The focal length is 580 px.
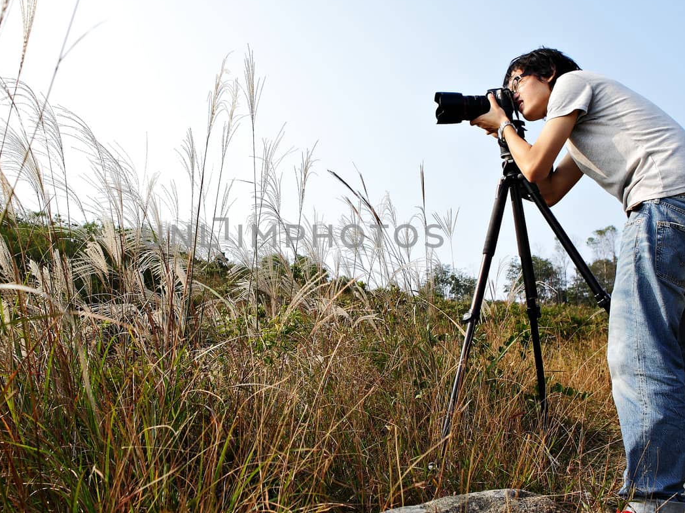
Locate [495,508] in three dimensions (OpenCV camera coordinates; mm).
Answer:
(490, 818, 1975)

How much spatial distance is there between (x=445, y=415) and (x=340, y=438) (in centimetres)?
43

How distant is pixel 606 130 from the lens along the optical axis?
234cm

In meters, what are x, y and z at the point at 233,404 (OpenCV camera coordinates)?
(-0.39, 0.53, 2.08)

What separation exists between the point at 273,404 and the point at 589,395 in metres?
2.26

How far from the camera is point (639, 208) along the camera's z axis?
227 cm

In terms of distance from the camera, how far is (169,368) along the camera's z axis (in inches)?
78.5

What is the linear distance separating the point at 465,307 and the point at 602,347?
1624mm

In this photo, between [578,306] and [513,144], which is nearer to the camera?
[513,144]

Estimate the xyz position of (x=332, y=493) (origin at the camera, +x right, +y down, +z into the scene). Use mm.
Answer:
(-43, 847, 2115)

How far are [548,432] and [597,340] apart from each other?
3.64 meters

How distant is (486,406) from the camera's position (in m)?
2.60

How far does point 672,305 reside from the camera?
2.14m

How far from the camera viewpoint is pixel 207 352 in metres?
2.41

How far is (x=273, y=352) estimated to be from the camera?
2775 mm

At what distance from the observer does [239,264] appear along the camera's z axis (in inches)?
142

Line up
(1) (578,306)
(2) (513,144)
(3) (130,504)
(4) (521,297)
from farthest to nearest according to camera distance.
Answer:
(1) (578,306) → (4) (521,297) → (2) (513,144) → (3) (130,504)

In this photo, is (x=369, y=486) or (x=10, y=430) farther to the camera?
(x=369, y=486)

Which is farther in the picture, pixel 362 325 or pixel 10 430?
pixel 362 325

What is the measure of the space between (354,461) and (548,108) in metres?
1.57

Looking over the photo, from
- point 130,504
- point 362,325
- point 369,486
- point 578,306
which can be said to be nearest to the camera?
point 130,504

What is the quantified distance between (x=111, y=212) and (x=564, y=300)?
22.3 feet

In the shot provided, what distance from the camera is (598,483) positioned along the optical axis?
272cm
